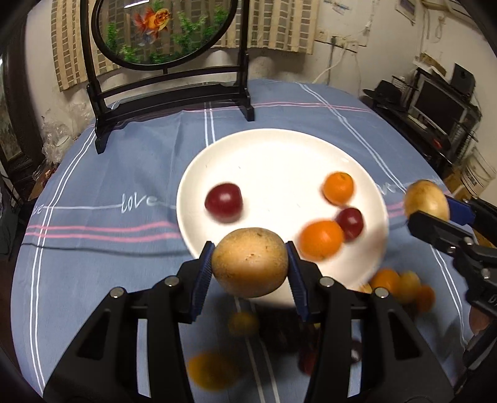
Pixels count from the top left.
the white oval plate z-depth = 10.7 inches.
the tan round fruit at (251, 258) width estimate = 1.7 inches.
the tan round fruit at (251, 258) camera distance = 3.7 inches.
